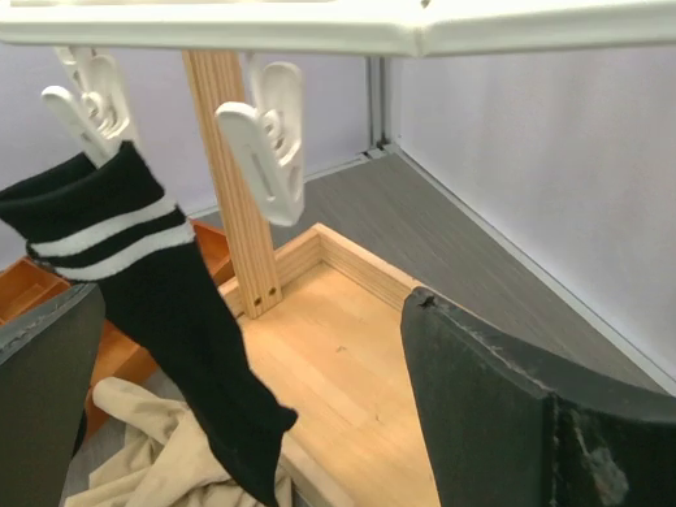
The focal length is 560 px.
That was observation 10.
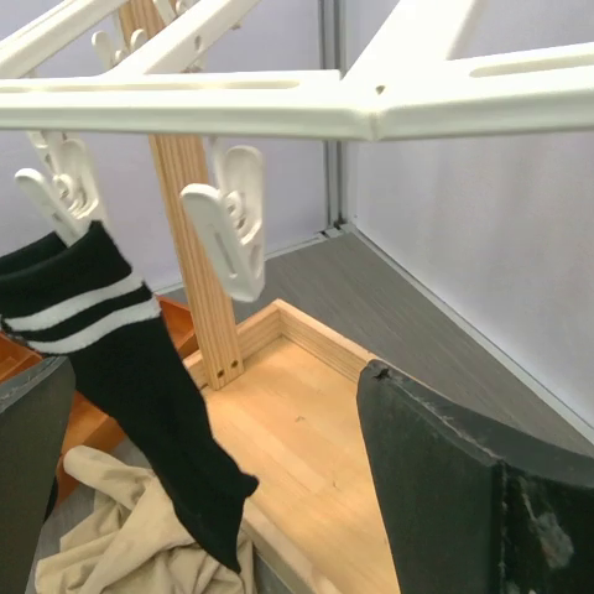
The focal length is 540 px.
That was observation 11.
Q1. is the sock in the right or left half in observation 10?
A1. left

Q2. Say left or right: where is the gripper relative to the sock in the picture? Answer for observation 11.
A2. right

